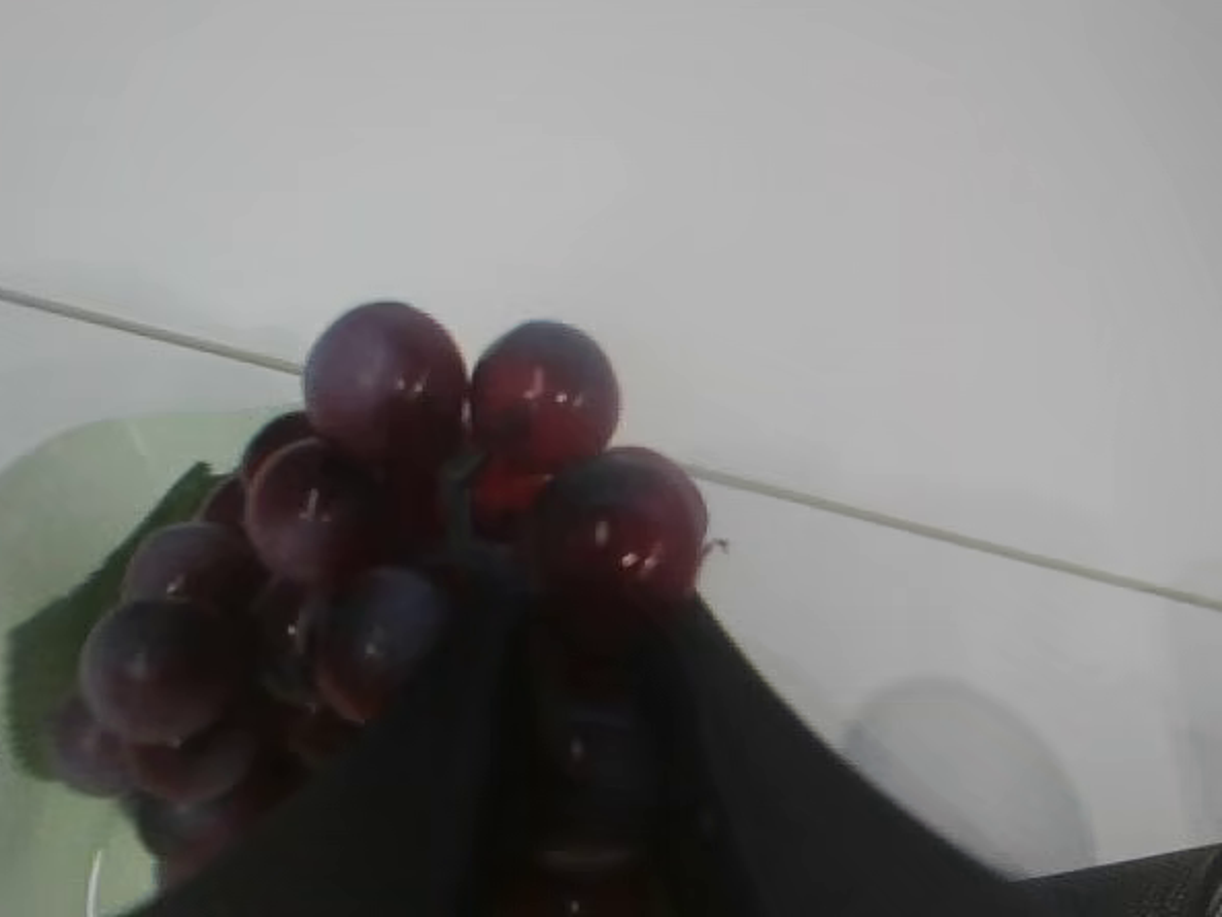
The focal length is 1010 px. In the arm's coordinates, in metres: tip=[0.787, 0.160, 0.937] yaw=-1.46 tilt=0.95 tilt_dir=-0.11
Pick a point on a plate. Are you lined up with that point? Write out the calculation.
Plate: at (7, 569)
Going straight down, the gripper lands at: (582, 656)
Error right in the picture ≈ -0.092 m
Error up in the picture ≈ 0.048 m
Picture right, in the arm's axes = (cos(yaw), sin(yaw)) = (cos(-1.46), sin(-1.46)) = (0.111, -0.994)
Picture up, in the arm's axes = (-sin(yaw), cos(yaw)) = (0.994, 0.111)
Move = error right × picture right + error up × picture up = -0.092 × (0.111, -0.994) + 0.048 × (0.994, 0.111) = (0.037, 0.097) m
Goal = tip + move = (0.787, 0.160) + (0.037, 0.097) = (0.824, 0.257) m
Distance to move = √(0.037² + 0.097²) = 0.104 m
Lined up (within 0.02 m)? 0.104 ≥ 0.02, so no
